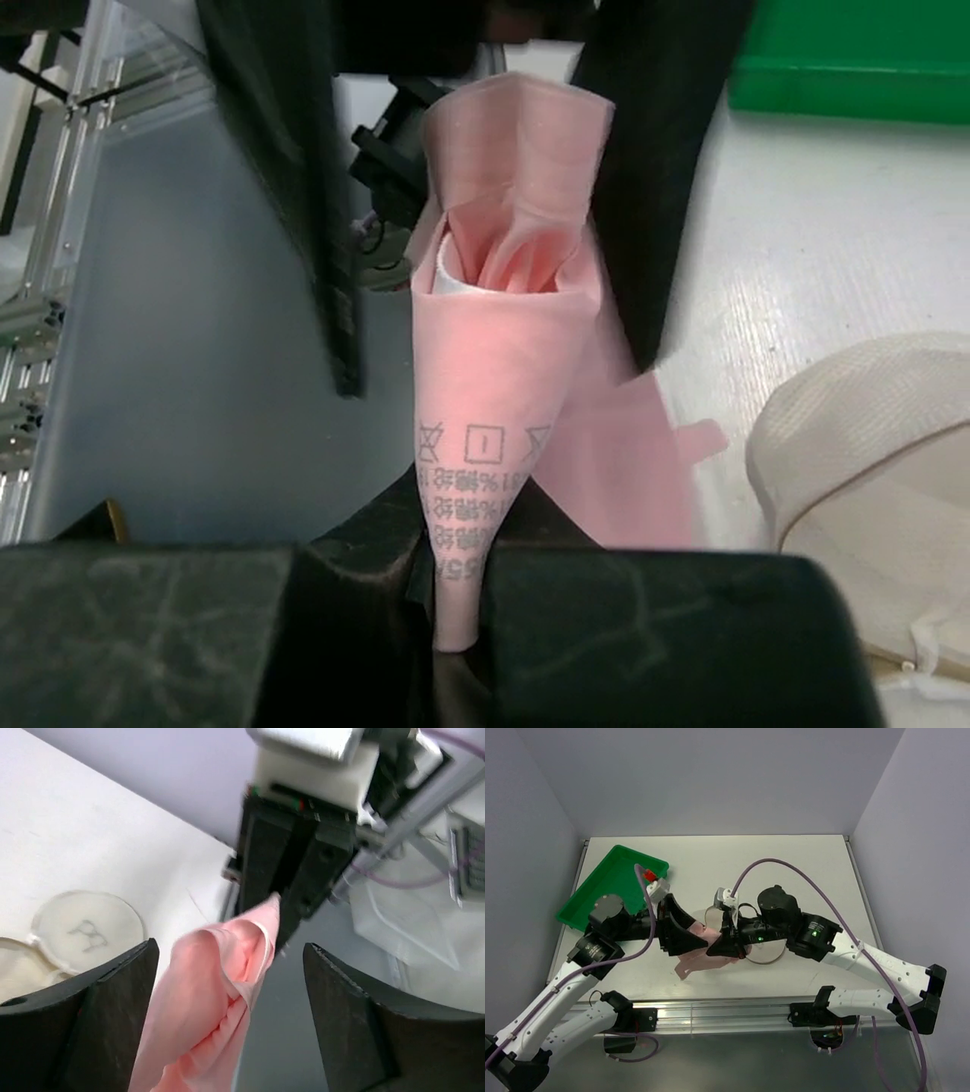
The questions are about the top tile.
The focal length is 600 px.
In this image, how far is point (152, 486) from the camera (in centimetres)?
53.9

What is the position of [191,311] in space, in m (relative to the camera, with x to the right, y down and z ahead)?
(-0.309, -0.050, 0.599)

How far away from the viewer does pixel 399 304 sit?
1.713 ft

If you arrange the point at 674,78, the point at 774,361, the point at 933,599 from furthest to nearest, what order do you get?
the point at 774,361 > the point at 933,599 > the point at 674,78

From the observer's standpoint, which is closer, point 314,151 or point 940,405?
point 314,151

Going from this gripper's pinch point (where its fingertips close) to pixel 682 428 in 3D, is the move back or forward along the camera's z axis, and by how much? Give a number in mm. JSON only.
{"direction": "forward", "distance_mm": 267}

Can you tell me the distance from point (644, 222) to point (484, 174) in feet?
0.118

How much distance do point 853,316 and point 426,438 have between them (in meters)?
0.416

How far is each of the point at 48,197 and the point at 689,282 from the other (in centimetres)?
77.7

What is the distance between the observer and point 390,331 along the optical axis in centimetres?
51.7

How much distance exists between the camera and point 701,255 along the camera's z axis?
1.501ft

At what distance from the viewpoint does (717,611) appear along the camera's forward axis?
0.031 metres

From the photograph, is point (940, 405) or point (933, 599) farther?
point (933, 599)

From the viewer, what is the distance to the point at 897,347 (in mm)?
368

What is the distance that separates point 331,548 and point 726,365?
39.6cm

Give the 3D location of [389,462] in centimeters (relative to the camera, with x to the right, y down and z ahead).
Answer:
(-8.7, 8.0, 47.5)

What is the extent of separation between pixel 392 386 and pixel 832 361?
32.9 centimetres

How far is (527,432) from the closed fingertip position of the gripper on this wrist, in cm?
7.0

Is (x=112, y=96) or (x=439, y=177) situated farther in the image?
(x=112, y=96)

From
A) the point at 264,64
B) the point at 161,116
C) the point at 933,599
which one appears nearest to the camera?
the point at 264,64

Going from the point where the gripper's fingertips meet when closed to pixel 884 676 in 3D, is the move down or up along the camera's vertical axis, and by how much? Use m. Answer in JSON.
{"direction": "down", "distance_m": 0.158}

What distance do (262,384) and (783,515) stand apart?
43.1 cm

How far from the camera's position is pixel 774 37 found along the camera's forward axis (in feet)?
1.645

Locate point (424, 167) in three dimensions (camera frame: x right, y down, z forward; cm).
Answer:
(-4.8, -12.8, 39.4)

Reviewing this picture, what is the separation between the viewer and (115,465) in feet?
1.843

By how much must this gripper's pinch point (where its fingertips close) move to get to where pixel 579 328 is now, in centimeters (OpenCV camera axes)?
(1.7, -2.3, -6.6)

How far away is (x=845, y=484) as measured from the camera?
0.949ft
